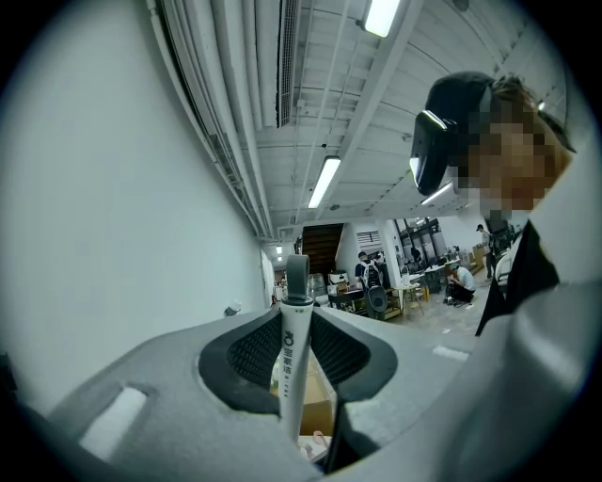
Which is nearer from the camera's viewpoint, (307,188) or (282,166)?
(282,166)

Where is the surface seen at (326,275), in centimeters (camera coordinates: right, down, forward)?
(95.0, 118.6, 440.0)

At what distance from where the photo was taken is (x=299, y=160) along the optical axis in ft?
6.34

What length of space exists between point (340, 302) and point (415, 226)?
4414mm

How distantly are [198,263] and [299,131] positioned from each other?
1755mm

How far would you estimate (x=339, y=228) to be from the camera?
4.26 meters

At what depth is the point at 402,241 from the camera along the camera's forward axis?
4608 mm

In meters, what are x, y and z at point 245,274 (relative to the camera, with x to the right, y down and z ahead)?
(-0.931, 0.653, 2.436)

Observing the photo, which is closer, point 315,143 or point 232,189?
point 315,143

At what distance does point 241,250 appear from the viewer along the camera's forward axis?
2393mm

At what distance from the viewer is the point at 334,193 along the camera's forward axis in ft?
9.70

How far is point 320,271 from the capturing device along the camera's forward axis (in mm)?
4411

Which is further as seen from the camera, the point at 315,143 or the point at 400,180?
the point at 400,180

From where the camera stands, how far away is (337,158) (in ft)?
4.98

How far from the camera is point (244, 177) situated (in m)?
1.57

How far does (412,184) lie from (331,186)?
2.21 meters

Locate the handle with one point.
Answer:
(293, 361)

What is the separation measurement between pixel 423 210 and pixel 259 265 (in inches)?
236.56
